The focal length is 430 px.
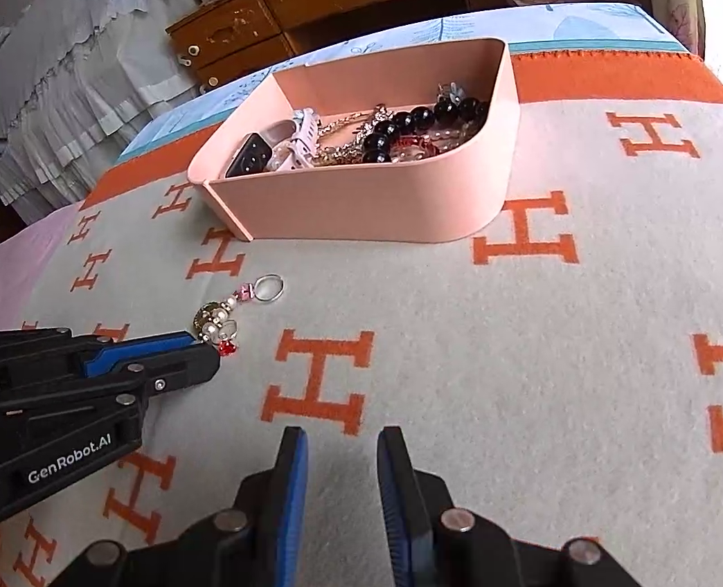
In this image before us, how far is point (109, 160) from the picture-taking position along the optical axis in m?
1.34

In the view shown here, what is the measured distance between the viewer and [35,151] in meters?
1.36

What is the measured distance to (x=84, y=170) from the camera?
1378 millimetres

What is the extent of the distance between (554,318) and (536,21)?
1.066ft

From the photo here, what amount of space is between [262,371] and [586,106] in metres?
0.23

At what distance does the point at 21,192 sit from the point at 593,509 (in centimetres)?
247.6

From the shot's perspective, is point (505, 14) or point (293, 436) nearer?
point (293, 436)

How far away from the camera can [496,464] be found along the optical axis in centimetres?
12.4

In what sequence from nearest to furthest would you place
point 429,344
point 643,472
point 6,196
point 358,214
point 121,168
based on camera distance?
point 643,472
point 429,344
point 358,214
point 121,168
point 6,196

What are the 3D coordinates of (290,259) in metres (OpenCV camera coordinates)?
(-0.037, -0.018, 0.221)

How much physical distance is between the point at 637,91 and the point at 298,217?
0.750 feet

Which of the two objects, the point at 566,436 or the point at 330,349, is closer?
the point at 566,436

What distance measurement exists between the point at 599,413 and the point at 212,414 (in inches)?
6.22

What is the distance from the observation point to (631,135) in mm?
186

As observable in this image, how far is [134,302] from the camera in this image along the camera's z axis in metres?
0.26

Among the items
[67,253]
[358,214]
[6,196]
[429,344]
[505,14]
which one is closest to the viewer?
[429,344]

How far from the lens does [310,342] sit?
182 mm

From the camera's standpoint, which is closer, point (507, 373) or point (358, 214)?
point (507, 373)

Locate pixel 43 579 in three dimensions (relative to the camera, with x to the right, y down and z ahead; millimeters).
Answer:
(-185, 163, 151)

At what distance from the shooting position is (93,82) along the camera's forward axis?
3.566 ft

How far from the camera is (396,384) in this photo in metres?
0.15

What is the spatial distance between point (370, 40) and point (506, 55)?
268 millimetres

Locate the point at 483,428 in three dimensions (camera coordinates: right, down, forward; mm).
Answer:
(41, 45, 133)
